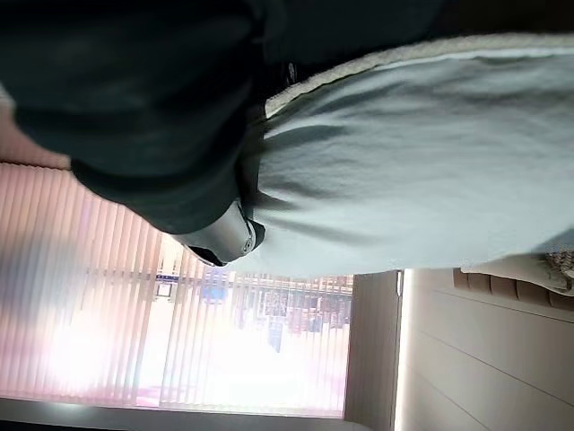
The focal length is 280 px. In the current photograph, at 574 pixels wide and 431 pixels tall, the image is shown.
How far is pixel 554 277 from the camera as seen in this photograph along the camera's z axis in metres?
1.049

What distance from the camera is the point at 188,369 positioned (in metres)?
2.005
